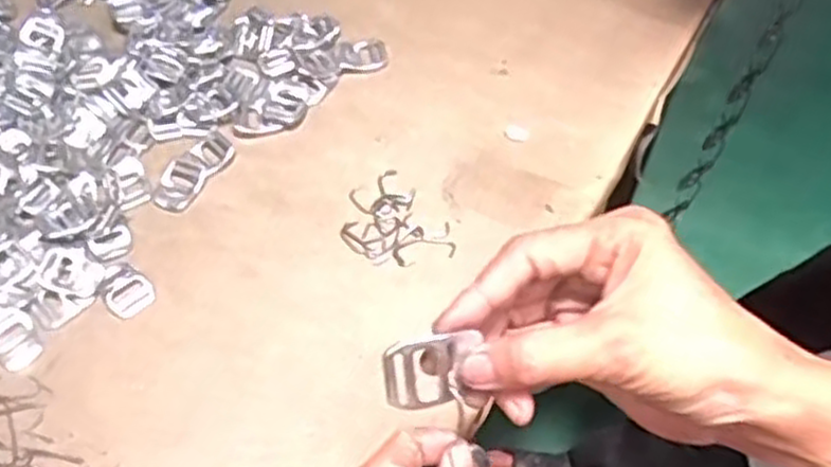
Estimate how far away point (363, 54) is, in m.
0.615
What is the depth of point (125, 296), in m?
0.521
